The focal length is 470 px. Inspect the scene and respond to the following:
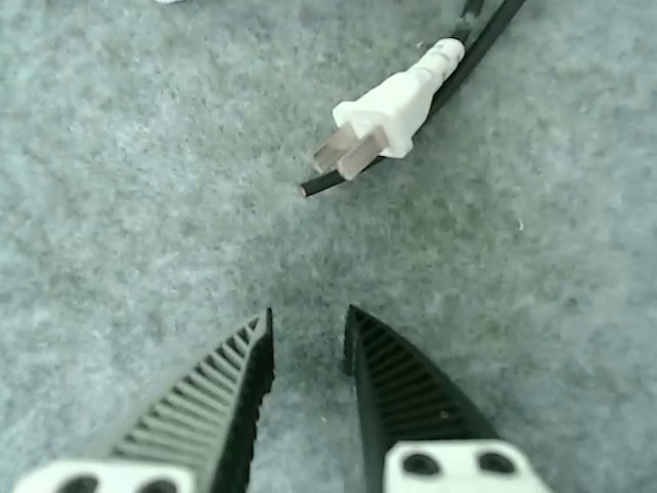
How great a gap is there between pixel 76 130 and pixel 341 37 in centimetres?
7.2

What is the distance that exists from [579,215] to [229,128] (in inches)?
3.69

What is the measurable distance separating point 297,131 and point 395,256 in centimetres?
4.1

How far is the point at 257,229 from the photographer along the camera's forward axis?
11.9 centimetres

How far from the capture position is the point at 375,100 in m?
0.11

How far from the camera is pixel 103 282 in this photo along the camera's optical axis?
0.12 meters

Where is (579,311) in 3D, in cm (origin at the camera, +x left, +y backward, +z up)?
(-6.8, -12.1, -1.8)

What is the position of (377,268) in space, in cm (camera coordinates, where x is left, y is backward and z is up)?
(-1.5, -12.0, -0.7)

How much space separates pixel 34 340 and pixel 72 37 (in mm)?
78

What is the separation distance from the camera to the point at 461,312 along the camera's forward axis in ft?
0.39

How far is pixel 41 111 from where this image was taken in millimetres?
120

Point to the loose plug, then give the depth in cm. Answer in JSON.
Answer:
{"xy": [386, 113], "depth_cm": 10.4}

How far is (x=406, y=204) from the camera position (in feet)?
0.40

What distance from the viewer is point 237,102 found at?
120mm

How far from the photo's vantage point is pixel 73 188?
11.9cm
